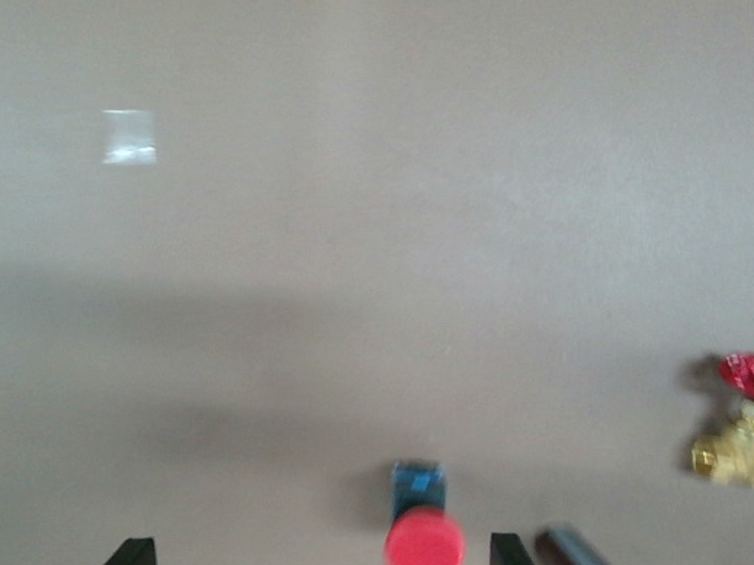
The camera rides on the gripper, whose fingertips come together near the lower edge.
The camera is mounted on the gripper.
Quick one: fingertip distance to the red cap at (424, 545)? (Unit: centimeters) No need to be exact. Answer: The gap is 12 centimeters.
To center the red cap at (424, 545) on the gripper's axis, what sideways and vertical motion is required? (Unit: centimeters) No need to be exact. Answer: You'd move 4 centimeters to the right and 5 centimeters down.
